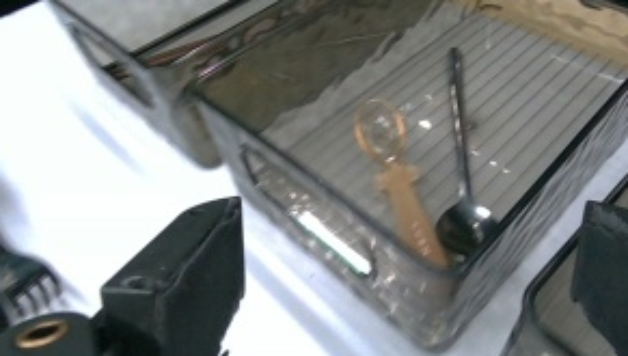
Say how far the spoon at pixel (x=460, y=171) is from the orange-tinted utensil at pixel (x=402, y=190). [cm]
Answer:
Somewhere around 4 centimeters.
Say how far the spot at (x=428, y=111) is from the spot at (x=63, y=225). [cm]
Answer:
Somewhere around 23 centimeters.
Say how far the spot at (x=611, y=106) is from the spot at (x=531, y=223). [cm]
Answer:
Somewhere around 6 centimeters.
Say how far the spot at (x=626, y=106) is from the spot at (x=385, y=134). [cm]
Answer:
Somewhere around 13 centimeters.
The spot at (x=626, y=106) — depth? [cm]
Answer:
Roughly 21 centimeters.
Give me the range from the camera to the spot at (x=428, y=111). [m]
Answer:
The camera is 0.30 meters from the spot at (x=428, y=111).
